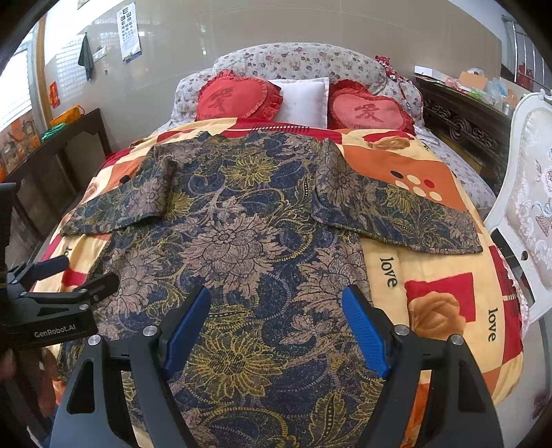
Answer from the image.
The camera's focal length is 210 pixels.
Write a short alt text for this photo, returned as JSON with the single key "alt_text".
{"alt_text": "A bedroom seen from a gripper's camera, with a dark patterned garment spread out on a bed with a colorful cover."}
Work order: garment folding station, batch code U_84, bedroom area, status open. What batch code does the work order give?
Batch code U_84
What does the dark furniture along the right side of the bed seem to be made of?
It seems to be made of dark carved wood.
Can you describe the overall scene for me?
This is a bedroom with a bed in the middle, where a dark garment with a floral pattern is laid out flat with its sleeves spread. Several pillows rest at the far end, with dark wooden furniture on either side. Black and blue gripper parts reach in from the bottom and left of the view.
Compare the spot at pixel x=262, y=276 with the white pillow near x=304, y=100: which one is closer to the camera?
spot at pixel x=262, y=276
